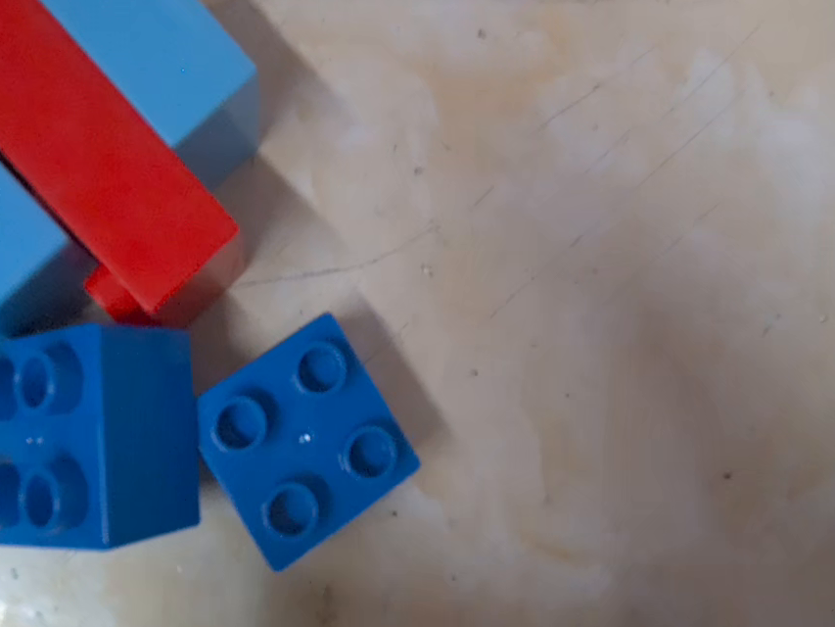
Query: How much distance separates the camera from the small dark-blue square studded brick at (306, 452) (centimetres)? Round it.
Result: approx. 12 cm
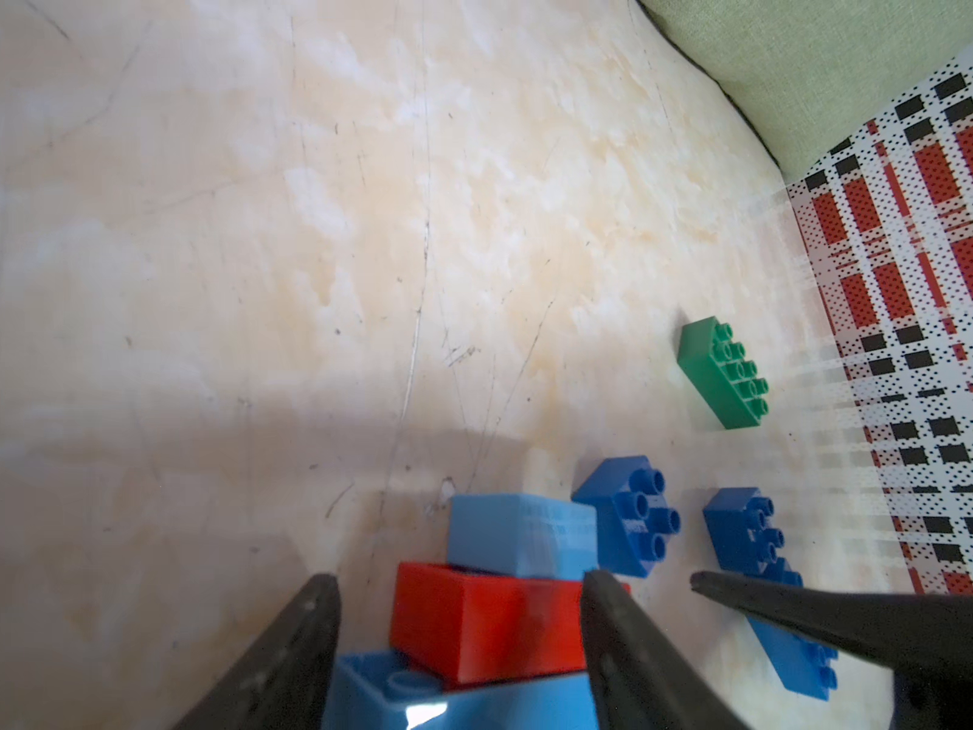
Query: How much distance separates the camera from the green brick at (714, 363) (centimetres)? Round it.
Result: approx. 23 cm
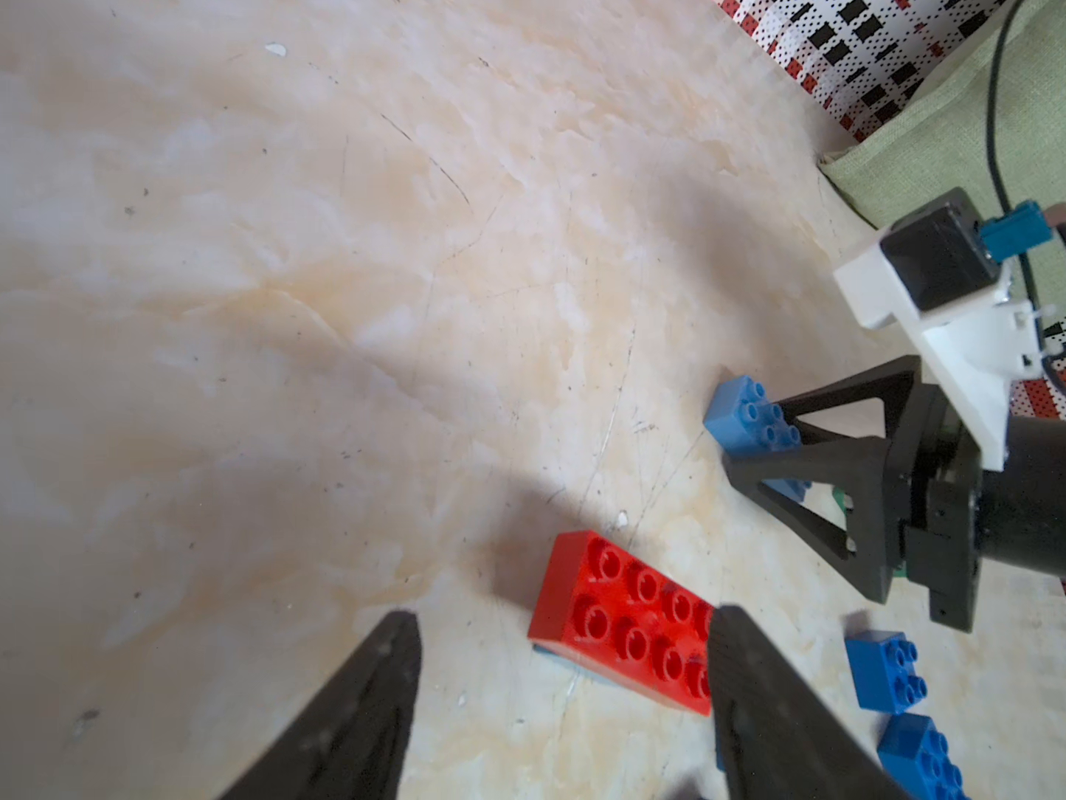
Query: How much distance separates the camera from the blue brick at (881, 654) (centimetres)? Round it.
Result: approx. 26 cm
